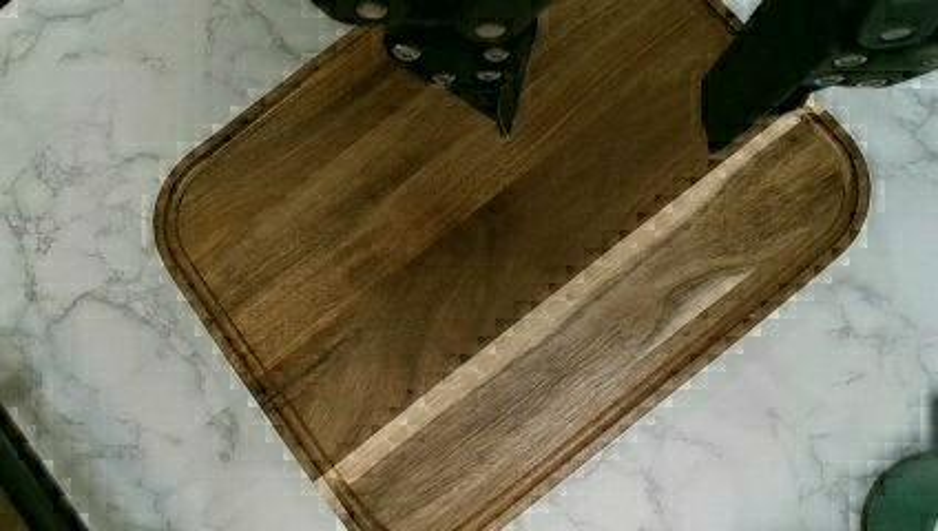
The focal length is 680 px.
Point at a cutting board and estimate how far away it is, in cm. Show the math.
Position in the image: (463, 290)
Endpoints: (262, 404), (720, 50)
Apparent span = √((720 - 262)² + (404 - 50)²) = 579 px
Physical span ≈ 37.1 cm
Depth = focal length · physical span / apparent span = 680 · 37.1 / 579 = 43.6 cm
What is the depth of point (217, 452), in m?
0.43
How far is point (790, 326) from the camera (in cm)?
42.3
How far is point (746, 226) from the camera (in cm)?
42.5
